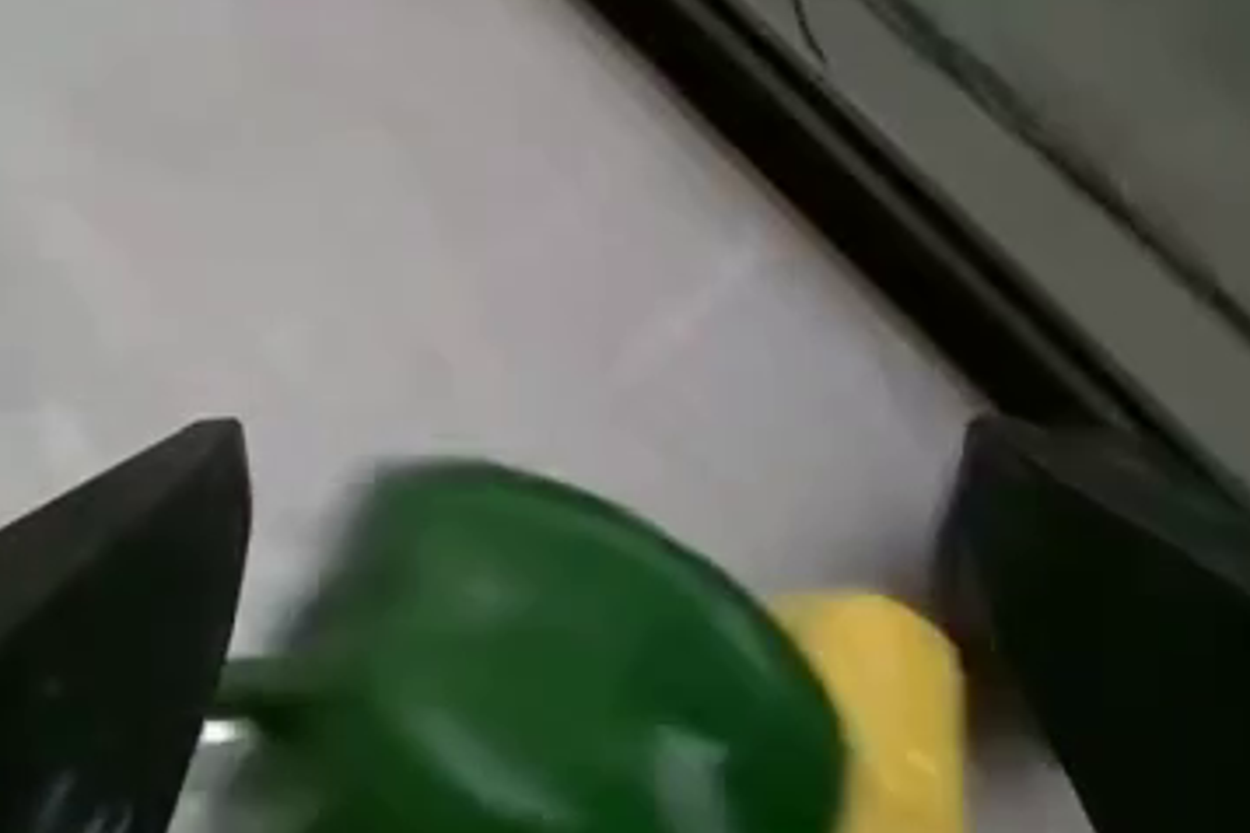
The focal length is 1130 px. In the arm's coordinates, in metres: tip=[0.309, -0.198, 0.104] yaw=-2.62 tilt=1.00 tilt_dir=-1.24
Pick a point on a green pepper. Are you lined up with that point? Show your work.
Green pepper: at (558, 673)
Spot straight below the gripper: (491, 605)
Offset right in the image ≈ 0.008 m
Offset up in the image ≈ -0.008 m
Image right, in the arm's axes = (cos(yaw), sin(yaw)) = (cos(-2.62), sin(-2.62)) = (-0.867, -0.498)
Image up, in the arm's axes = (-sin(yaw), cos(yaw)) = (0.498, -0.867)
Move = offset right × image right + offset up × image up = 0.008 × (-0.867, -0.498) + (-0.008) × (0.498, -0.867) = (-0.011, 0.003) m
Target = tip + move = (0.309, -0.198) + (-0.011, 0.003) = (0.298, -0.195) m
Length of the move = √((-0.011)² + 0.003²) = 0.011 m
Lined up (within 0.02 m)? 0.011 < 0.02, so yes
